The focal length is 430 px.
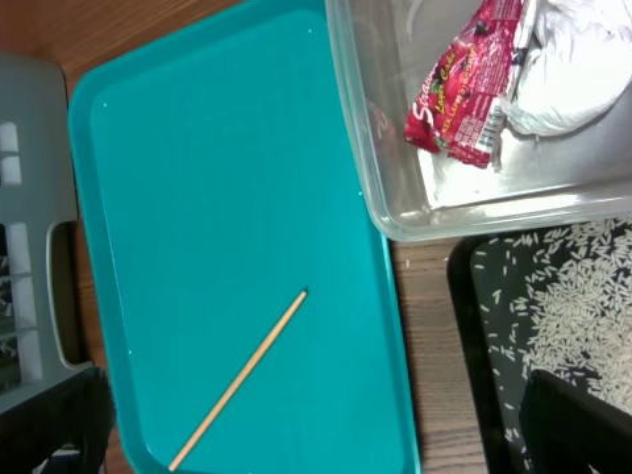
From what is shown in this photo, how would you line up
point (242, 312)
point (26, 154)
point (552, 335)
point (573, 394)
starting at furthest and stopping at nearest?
point (26, 154)
point (242, 312)
point (552, 335)
point (573, 394)

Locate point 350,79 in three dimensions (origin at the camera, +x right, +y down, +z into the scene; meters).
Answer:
(0.018, -0.080, 0.216)

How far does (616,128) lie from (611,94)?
0.131 ft

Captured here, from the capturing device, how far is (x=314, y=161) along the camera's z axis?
338mm

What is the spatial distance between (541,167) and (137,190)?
34.9cm

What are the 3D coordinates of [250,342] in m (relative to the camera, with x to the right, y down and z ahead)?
(-0.057, 0.093, 0.374)

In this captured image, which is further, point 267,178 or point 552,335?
point 267,178

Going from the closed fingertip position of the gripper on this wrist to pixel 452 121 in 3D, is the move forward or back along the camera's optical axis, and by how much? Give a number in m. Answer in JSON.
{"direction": "forward", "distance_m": 0.177}

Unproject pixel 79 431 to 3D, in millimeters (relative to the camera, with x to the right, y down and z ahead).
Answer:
(-46, 38, 82)

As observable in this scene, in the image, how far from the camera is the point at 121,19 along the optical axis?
1.343 ft

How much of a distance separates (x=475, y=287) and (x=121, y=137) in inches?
13.85

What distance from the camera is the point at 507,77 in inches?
9.77

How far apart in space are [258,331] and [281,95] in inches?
7.83

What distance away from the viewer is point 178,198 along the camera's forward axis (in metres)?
0.396

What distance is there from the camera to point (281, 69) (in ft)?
1.127

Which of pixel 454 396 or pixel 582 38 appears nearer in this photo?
pixel 582 38

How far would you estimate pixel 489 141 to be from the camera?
10.54 inches

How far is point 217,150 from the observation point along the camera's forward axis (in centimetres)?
37.4

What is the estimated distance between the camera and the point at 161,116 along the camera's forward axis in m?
0.396

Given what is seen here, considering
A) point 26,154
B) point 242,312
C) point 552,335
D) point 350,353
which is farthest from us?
point 26,154

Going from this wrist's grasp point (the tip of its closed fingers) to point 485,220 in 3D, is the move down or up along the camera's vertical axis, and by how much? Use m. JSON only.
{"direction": "up", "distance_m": 0.042}

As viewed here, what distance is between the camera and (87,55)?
16.97 inches

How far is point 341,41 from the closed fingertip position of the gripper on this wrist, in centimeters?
18.1

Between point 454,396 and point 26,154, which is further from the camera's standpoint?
point 26,154

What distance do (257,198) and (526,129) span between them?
20.8cm

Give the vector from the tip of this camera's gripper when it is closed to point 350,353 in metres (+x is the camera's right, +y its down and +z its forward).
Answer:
(0.028, 0.057, 0.242)
